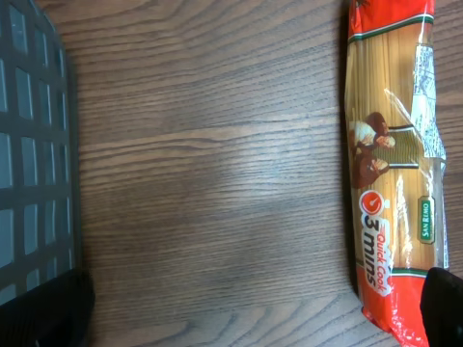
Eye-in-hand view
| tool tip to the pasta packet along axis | 13.7 cm |
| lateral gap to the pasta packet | 10.5 cm right |
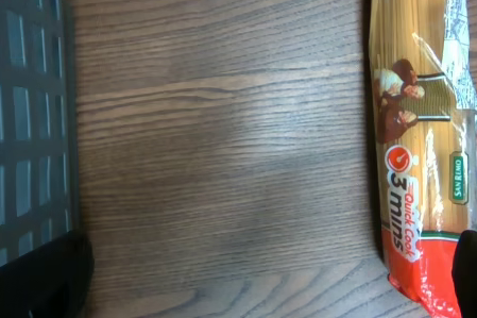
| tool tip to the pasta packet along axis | 13.7 cm |
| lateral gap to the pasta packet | 10.5 cm right |
